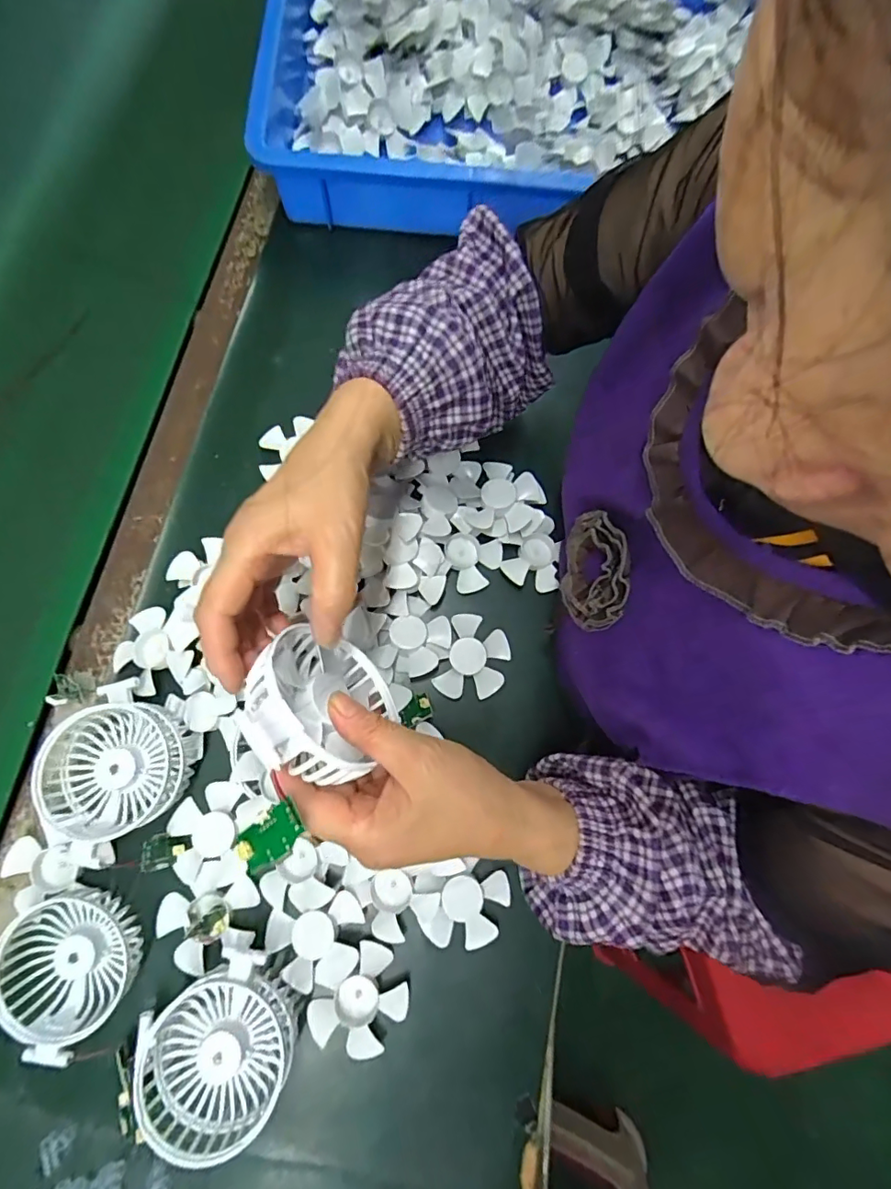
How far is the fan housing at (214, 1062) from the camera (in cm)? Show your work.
Edges: (221, 964), (221, 1165)
True size: about 13.2 cm
Size in pixels = 1165 - 964 = 201 px
Focal length: about 510 px
Distance = focal length * true size / size in pixels = 510 * 13.2 / 201 = 33.5 cm
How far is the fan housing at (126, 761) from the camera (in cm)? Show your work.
Edges: (34, 759), (199, 759)
True size: about 12.1 cm
Size in pixels = 199 - 34 = 165 px
Distance = focal length * true size / size in pixels = 510 * 12.1 / 165 = 37.4 cm
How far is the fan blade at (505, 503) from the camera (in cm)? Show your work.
Edges: (452, 518), (548, 518)
True size: about 8.6 cm
Size in pixels = 548 - 452 = 96 px
Distance = focal length * true size / size in pixels = 510 * 8.6 / 96 = 45.7 cm
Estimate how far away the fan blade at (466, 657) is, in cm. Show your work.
Edges: (478, 615), (451, 700)
True size: about 7.4 cm
Size in pixels = sqrt((478 - 451)^2 + (700 - 615)^2) = 89 px
Distance = focal length * true size / size in pixels = 510 * 7.4 / 89 = 42.4 cm
